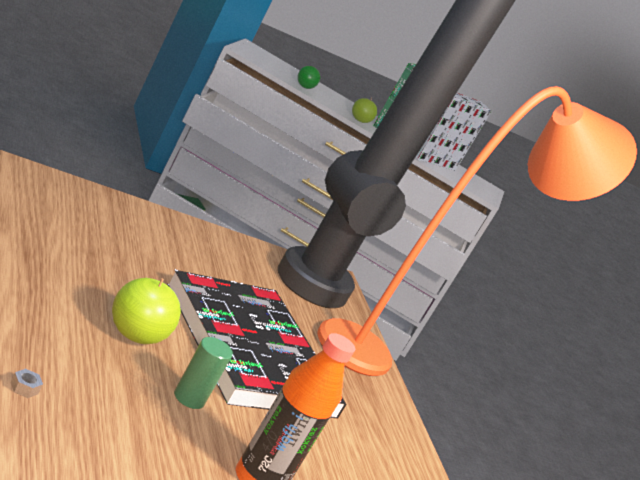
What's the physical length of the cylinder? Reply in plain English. It's 0.082 m long.
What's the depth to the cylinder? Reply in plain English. I'd estimate 1.184 m.
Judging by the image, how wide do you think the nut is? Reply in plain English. My estimate is 0.028 m.
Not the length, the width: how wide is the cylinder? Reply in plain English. 0.036 m, roughly.
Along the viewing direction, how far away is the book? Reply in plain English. Roughly 1.356 m from the viewpoint.
